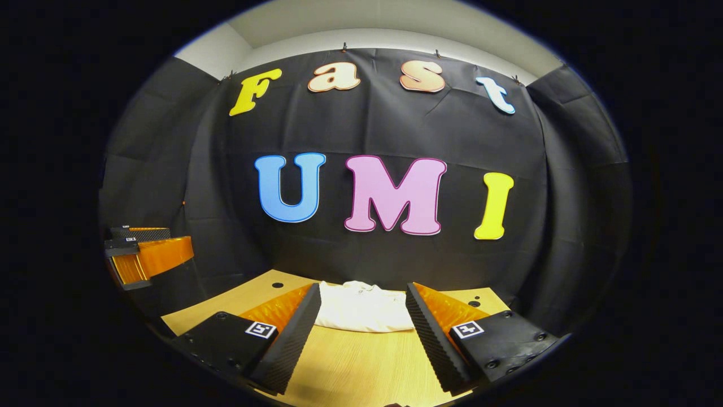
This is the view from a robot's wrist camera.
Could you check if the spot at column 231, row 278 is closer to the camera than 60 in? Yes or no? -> Yes.
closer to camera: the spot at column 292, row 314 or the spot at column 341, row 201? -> Should be the spot at column 292, row 314.
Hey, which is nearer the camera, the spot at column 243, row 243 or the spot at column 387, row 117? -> The nearer one is the spot at column 387, row 117.
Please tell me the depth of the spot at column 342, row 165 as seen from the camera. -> Close to 25.1 in.
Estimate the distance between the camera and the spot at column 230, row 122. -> Depth: 22.8 in.
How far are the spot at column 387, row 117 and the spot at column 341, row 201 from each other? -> Straight line: 16.0 in.
